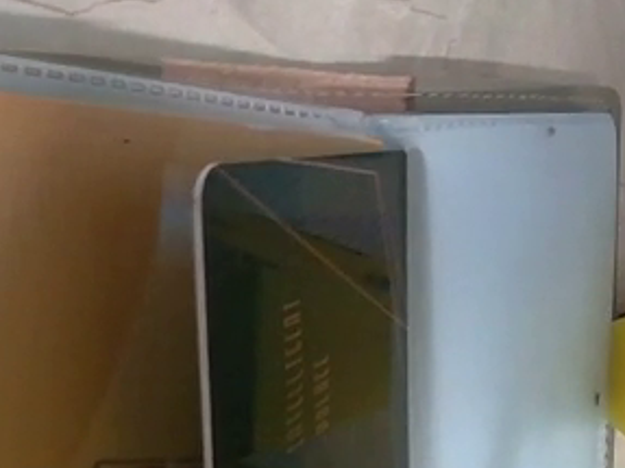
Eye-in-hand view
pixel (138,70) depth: 9.5 centimeters
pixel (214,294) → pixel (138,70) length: 3.4 centimeters
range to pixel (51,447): 8.8 centimeters
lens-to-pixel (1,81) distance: 8.4 centimeters
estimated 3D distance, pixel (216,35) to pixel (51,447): 5.1 centimeters
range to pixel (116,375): 9.2 centimeters
